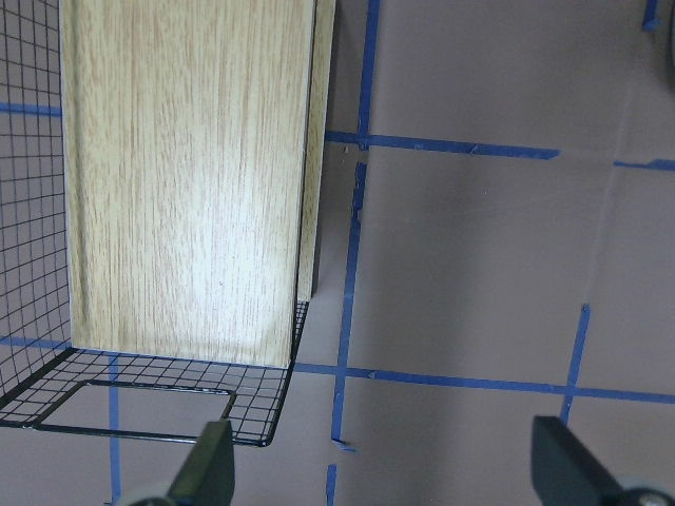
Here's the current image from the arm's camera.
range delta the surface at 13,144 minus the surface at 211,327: 4 in.
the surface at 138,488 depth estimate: 21 in.
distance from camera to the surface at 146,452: 21 in.
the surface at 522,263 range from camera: 19 in.
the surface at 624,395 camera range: 20 in.
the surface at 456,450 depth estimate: 21 in.
